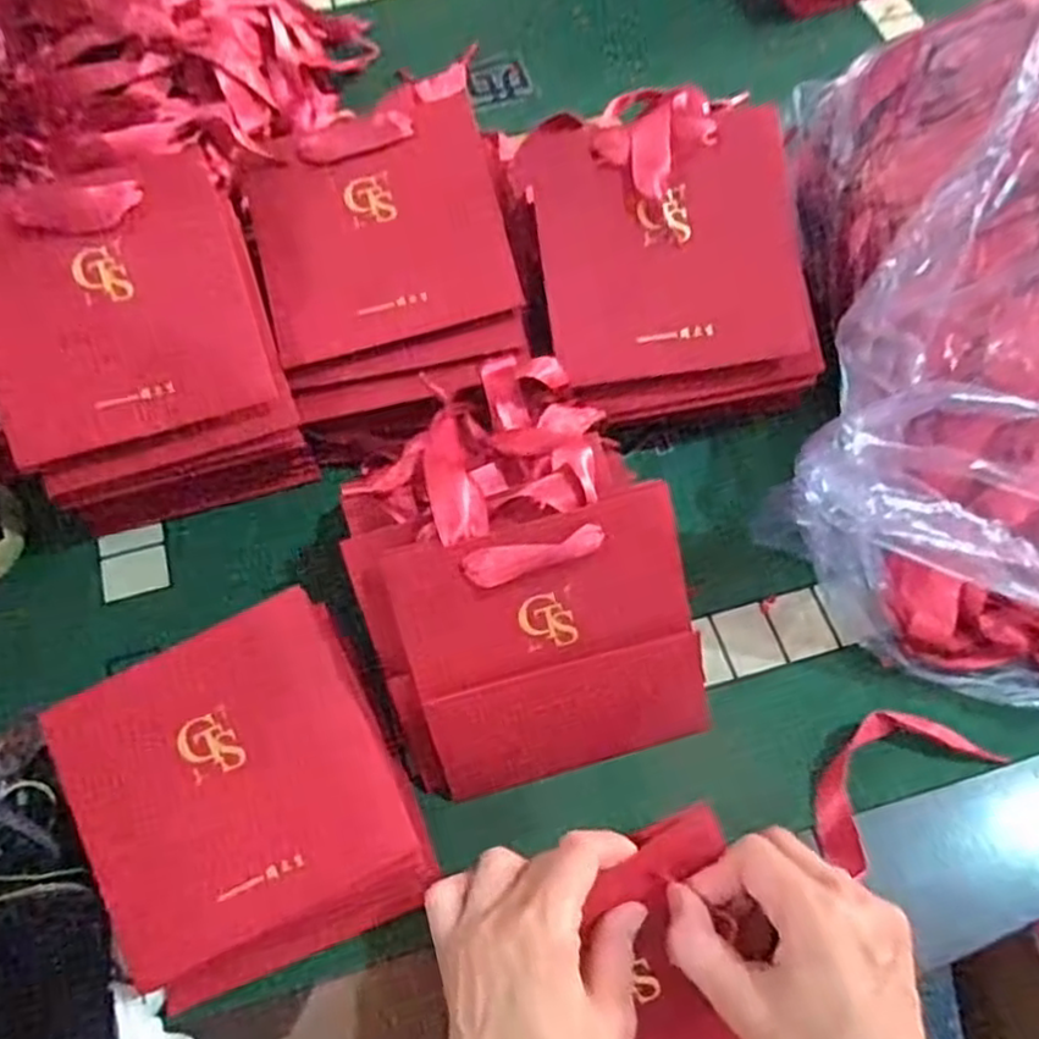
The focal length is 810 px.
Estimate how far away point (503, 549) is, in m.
0.375
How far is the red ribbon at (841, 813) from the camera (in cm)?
41.7
